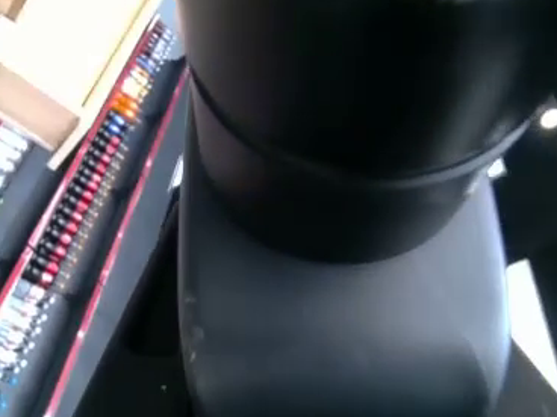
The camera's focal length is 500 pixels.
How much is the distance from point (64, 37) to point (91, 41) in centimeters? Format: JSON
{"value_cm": 6.2}
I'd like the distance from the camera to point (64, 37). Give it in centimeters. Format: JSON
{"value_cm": 96.3}
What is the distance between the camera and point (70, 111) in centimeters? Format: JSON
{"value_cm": 85.5}
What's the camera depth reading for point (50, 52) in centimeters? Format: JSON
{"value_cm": 91.1}
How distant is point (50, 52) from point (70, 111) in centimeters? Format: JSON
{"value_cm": 14.8}
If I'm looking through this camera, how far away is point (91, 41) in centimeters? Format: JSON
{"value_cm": 101.1}
